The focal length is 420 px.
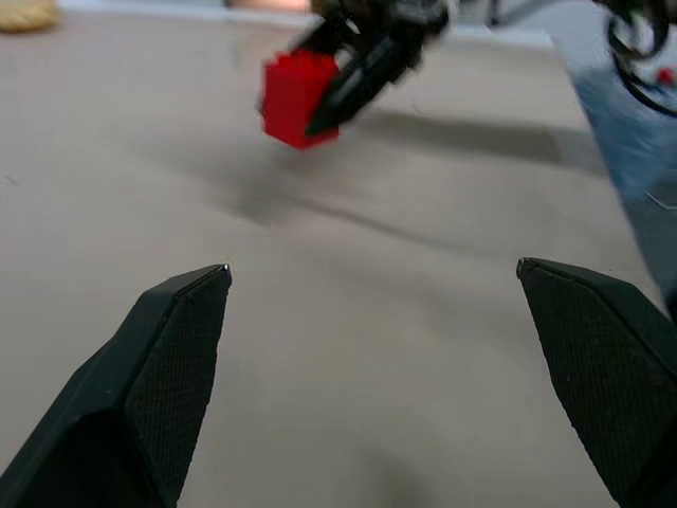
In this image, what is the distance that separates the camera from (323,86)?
24.5 centimetres

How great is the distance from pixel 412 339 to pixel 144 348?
0.132m

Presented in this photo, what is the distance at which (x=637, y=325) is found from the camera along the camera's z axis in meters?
0.066

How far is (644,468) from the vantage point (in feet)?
0.202

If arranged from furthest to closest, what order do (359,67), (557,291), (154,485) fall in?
1. (359,67)
2. (557,291)
3. (154,485)

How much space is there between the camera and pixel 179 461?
0.070 m

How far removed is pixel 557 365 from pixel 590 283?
19 mm

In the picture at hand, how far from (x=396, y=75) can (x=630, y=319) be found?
223 mm

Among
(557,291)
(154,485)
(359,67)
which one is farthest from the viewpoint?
(359,67)

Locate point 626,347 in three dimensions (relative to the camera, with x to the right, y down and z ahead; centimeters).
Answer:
(4.6, 1.5, 6.6)

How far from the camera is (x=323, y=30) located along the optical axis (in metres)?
0.270

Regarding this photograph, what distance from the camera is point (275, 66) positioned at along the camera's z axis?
9.61 inches

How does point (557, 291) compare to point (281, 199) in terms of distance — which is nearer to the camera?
point (557, 291)

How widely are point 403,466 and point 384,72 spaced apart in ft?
0.692

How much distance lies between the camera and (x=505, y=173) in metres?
0.297

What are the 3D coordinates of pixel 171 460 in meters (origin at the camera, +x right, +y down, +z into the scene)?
(-0.027, 0.034, 0.067)

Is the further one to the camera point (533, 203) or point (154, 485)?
point (533, 203)

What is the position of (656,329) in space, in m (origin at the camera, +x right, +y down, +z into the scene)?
(0.050, 0.012, 0.065)

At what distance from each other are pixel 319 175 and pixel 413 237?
8.6 cm

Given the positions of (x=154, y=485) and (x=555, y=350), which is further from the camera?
(x=555, y=350)

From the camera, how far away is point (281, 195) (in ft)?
0.879

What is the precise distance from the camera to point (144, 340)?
65 millimetres

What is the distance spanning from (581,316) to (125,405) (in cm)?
7.8
